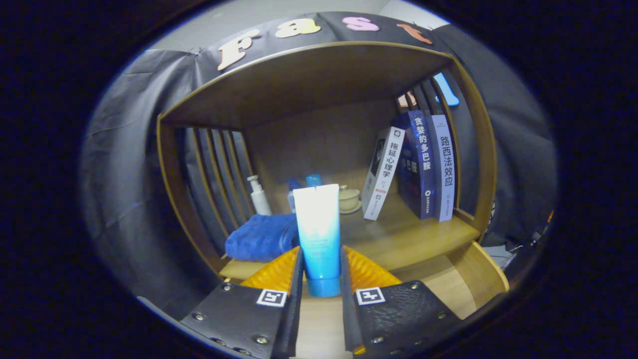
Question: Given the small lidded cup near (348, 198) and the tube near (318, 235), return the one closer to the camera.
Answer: the tube

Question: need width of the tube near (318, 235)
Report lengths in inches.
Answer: 1.3 in

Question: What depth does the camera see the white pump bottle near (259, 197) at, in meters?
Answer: 0.438 m

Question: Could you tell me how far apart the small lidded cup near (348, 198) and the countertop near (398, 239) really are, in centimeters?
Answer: 18.6 cm

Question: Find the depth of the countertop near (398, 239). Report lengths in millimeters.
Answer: 280 mm

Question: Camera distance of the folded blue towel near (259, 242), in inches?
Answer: 10.8 in

